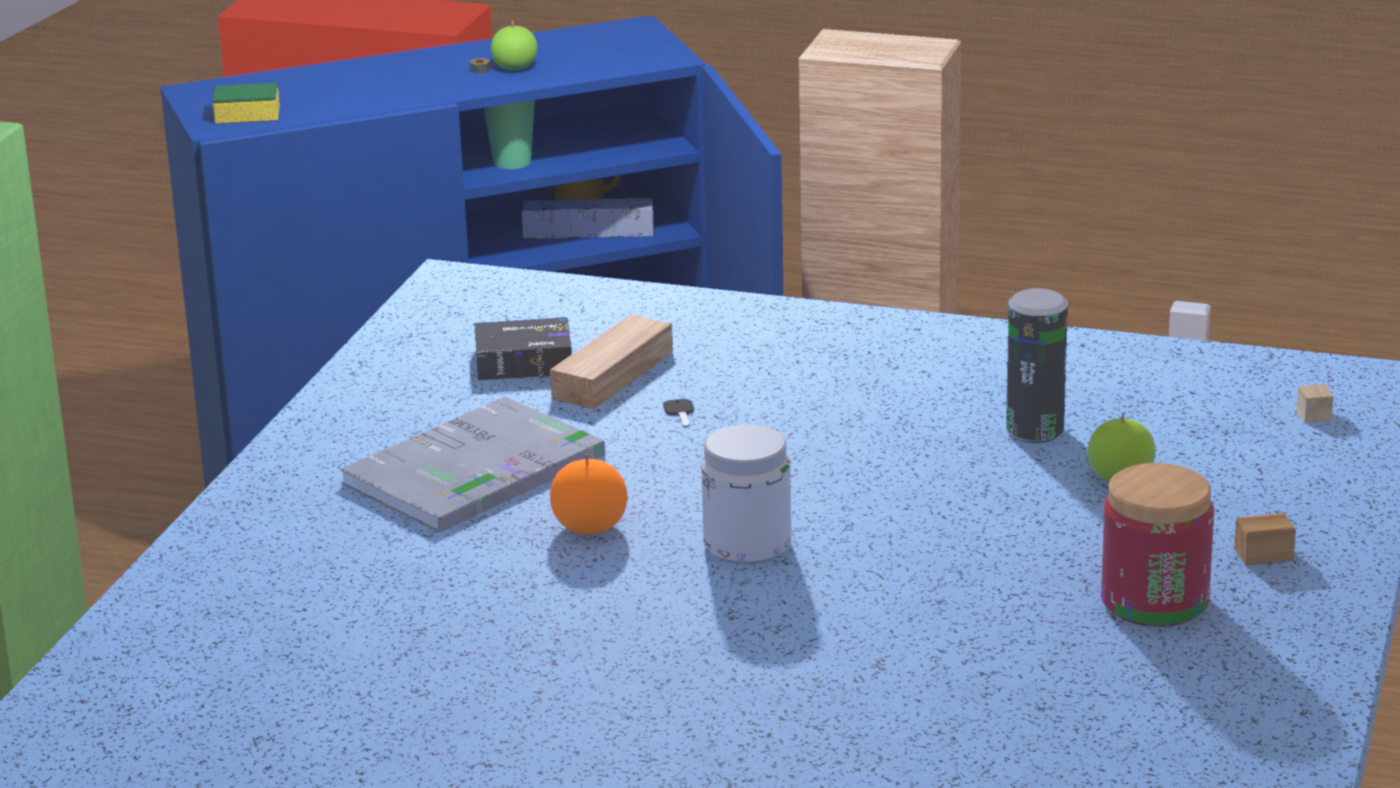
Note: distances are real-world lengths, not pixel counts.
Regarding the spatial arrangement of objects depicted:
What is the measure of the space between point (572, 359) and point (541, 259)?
5.017 ft

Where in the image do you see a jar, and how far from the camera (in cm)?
(746, 494), 253.3 cm

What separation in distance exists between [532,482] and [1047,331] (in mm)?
478

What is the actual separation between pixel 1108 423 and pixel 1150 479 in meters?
0.220

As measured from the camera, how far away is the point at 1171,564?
2426 millimetres

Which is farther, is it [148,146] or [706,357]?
[148,146]

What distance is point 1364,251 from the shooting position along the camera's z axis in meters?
5.354

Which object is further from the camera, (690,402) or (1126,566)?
(690,402)

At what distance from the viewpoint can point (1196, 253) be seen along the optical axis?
17.604ft

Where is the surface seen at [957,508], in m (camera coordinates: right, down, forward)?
(0.225, 0.100, 2.648)

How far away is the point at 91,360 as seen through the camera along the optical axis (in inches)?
200.33

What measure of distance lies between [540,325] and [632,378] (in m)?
0.116

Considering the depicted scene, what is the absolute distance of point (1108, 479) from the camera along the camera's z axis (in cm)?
266.8

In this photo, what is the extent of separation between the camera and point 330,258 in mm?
4236

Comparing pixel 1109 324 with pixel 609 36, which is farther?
pixel 1109 324

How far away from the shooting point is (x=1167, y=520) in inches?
94.98

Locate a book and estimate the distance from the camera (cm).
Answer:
(471, 463), 271.8 cm

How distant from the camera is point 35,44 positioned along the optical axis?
6.529 m

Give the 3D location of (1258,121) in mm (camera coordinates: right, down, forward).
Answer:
(1092, -533, 5931)
